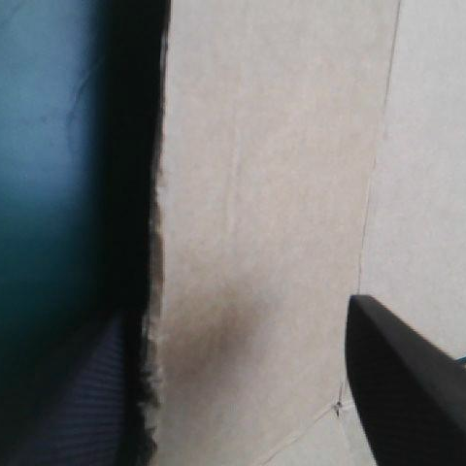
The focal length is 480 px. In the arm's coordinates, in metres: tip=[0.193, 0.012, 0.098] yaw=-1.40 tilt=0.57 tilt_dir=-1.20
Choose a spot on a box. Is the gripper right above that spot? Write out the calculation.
Box: pixel (266, 194)
Spot straight below the gripper: (226, 325)
Error right in the image ≈ 0.018 m
Error up in the image ≈ 0.030 m
Image right, in the arm's axes = (cos(yaw), sin(yaw)) = (cos(-1.40), sin(-1.40)) = (0.170, -0.985)
Image up, in the arm's axes = (-sin(yaw), cos(yaw)) = (0.985, 0.170)
Move = error right · image right + error up · image up = 0.018 · (0.170, -0.985) + 0.030 · (0.985, 0.170) = (0.033, -0.013) m
Goal = tip + move = (0.193, 0.012) + (0.033, -0.013) = (0.226, -0.001) m
Distance to move = √(0.033² + (-0.013)²) = 0.035 m
Lined up (within 0.02 m)? 0.035 ≥ 0.02, so no
